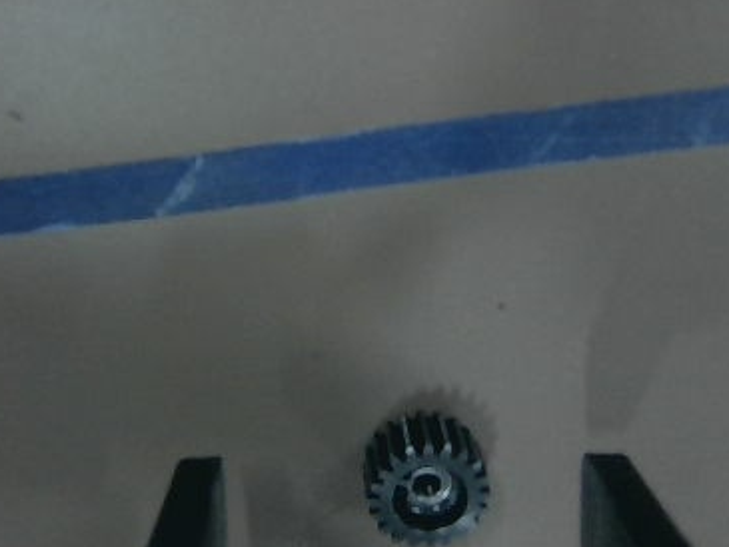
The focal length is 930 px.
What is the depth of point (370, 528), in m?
0.174
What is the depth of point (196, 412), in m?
0.166
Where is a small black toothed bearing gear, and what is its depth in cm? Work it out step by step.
Position in the image: (428, 490)
Edges: (427, 414), (427, 544)
Span in pixels = 544 − 414 = 130 px
True span ≈ 2.3 cm
Depth = focal length × true span ÷ span in pixels = 930 × 2.3 ÷ 130 = 16.5 cm
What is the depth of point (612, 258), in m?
0.160
